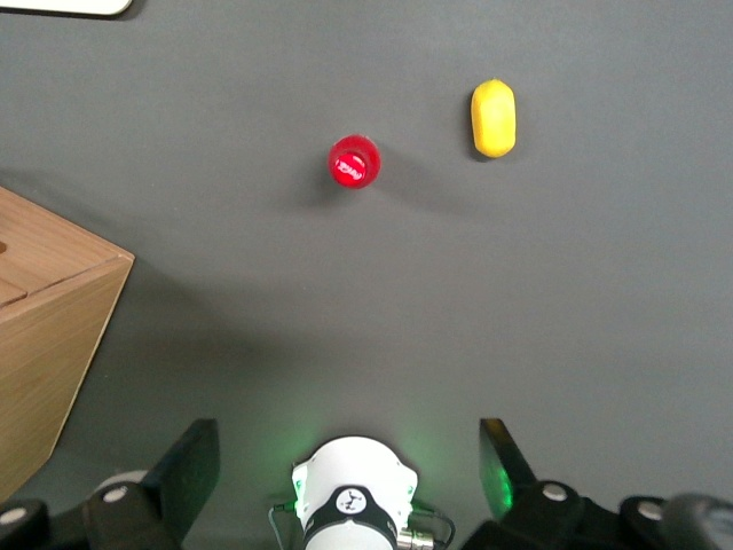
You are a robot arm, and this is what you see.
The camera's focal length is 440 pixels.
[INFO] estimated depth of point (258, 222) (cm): 55.5
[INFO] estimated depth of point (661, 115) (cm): 51.6
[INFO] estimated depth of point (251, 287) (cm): 58.2
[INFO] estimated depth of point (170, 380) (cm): 62.7
